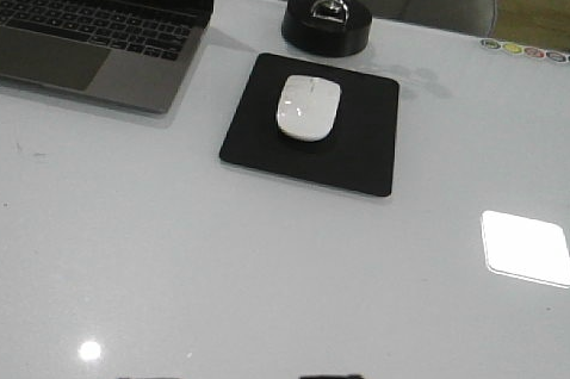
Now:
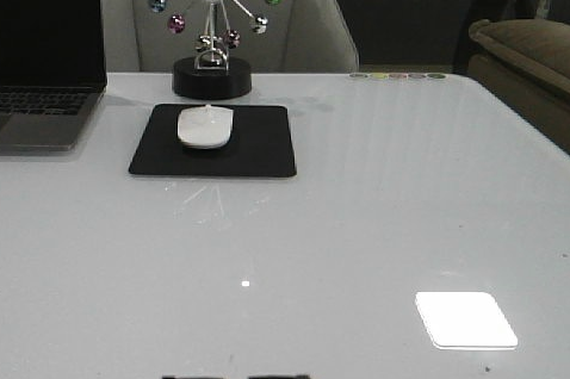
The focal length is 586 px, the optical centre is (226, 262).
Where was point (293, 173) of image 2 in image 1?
[388, 192]
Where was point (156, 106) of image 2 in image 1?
[260, 56]
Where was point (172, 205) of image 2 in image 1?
[256, 215]
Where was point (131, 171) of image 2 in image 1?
[222, 155]
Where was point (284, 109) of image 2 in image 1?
[396, 85]
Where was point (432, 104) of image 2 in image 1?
[562, 107]
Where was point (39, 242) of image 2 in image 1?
[123, 243]
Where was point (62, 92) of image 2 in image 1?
[164, 19]
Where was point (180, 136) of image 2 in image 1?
[279, 119]
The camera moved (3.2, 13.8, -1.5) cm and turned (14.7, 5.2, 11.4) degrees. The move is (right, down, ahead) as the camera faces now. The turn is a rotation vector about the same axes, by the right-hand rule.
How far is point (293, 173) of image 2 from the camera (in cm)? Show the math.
In image 1: (388, 192)
Lens distortion: small
Without the rotation = (388, 192) rotated by (-14.7, -5.2, -11.4) degrees = (330, 317)
Shift in y = 317 - 173 = 144 px
Pixels from centre = 317 - 262 = 55 px
Depth = (focal length · move down - pixels from centre · move ahead) / shift = (586 · 13.8 - 55 · (-1.5)) / 144 = (8086.8 - (-82.5)) / 144 = 8169.3 / 144 = 56.7 cm
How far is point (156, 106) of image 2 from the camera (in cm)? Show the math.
In image 1: (260, 56)
Lens distortion: small
Without the rotation = (260, 56) rotated by (-14.7, -5.2, -11.4) degrees = (182, 216)
Shift in y = 216 - 106 = 110 px
Pixels from centre = 216 - 262 = -46 px
Depth = (focal length · move down - pixels from centre · move ahead) / shift = (586 · 13.8 - (-46) · (-1.5)) / 110 = (8086.8 - 69) / 110 = 8017.8 / 110 = 72.9 cm
